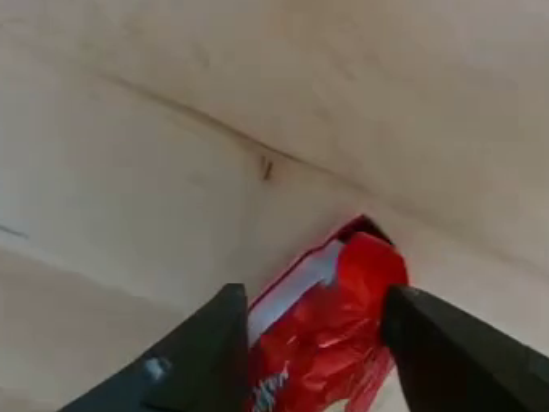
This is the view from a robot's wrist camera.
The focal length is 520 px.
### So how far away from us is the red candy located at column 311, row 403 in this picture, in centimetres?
10.1 cm.

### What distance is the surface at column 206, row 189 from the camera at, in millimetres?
107 mm.

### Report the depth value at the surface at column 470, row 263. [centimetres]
11.0 cm.

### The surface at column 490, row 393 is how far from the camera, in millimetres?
69 mm.

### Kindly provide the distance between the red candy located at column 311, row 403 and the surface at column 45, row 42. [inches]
3.3 in.

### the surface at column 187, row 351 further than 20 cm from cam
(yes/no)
No.

